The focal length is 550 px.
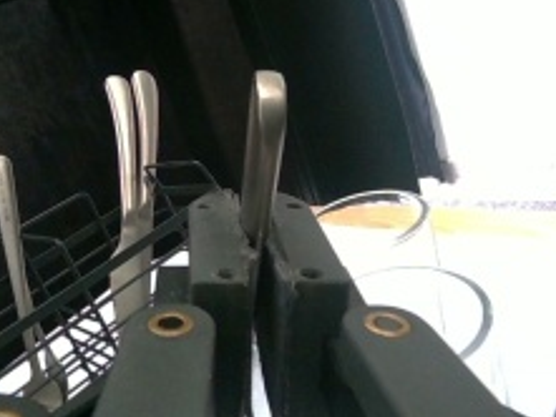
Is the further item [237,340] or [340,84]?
[340,84]

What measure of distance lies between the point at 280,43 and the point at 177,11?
289mm

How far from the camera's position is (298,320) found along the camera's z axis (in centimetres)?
8.1

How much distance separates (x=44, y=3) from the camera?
113.9 centimetres

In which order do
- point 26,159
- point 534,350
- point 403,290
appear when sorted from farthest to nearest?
point 26,159 → point 534,350 → point 403,290

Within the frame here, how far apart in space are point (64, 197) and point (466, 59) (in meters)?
1.318

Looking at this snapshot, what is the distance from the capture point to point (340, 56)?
142.8cm

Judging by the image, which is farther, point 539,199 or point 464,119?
point 464,119

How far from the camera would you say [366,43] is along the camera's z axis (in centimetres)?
138.5

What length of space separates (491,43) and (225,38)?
81.7 cm

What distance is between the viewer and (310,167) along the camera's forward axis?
1632 mm

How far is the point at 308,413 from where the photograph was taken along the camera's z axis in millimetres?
85

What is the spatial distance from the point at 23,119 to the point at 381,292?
43.45 inches

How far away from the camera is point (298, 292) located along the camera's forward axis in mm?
80

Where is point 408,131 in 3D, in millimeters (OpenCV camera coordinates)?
(328, -197, 1466)

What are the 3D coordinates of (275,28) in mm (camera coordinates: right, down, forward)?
(-11, -477, 1459)

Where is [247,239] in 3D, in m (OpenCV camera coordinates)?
(-0.006, 0.006, 0.098)

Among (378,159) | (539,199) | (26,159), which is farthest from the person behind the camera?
(539,199)

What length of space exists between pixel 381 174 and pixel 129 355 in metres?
1.524

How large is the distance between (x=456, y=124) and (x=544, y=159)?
0.287 m

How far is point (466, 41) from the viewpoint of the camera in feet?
5.883

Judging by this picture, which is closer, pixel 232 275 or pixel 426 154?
pixel 232 275

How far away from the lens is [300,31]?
143.7 cm
